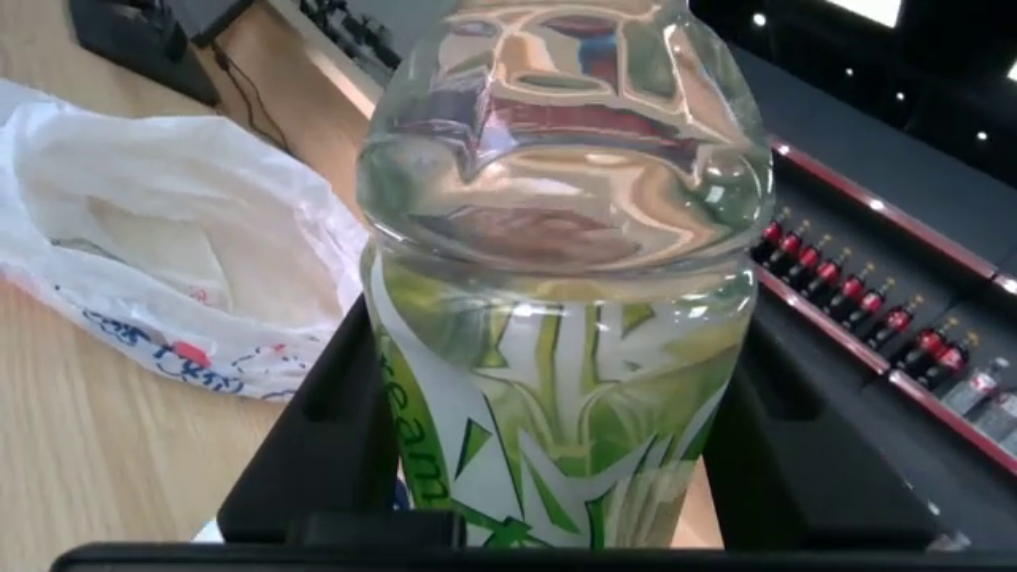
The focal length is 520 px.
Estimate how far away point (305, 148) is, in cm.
83.8
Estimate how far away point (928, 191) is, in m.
1.71
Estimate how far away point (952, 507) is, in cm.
156.4
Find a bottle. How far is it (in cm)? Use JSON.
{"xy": [895, 323], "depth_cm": 159.8}
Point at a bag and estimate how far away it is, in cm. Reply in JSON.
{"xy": [181, 239], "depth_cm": 41.4}
